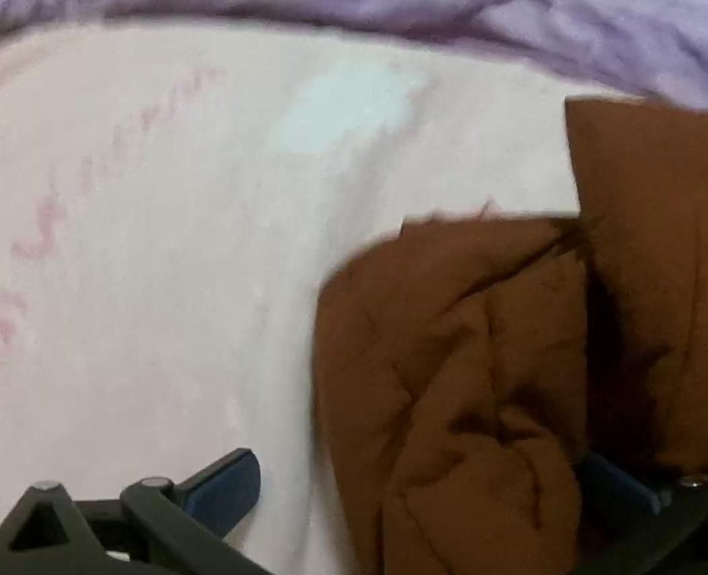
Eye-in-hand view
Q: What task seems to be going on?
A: The gripper seems to be handling or folding a brown piece of fabric.
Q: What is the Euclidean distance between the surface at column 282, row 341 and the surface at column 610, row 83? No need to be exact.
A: 41 cm
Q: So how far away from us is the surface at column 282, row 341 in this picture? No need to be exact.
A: 19 cm
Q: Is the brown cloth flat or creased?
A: Creased and bunched
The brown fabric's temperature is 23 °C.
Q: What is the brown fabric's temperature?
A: The brown fabric's temperature is 23 °C.
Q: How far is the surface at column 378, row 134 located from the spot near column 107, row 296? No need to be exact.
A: 18 cm
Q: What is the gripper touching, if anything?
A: Its right finger appears to be touching the brown fabric.
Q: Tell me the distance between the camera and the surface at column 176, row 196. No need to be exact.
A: 24 cm
